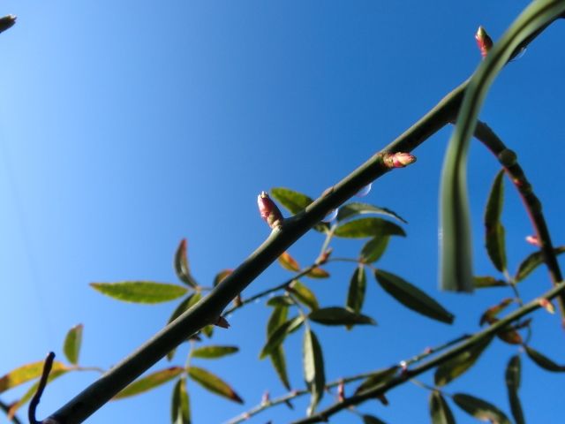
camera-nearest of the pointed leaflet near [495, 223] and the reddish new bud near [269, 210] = The reddish new bud
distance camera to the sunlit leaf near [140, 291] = 27.1 centimeters
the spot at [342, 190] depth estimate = 17.3 centimeters
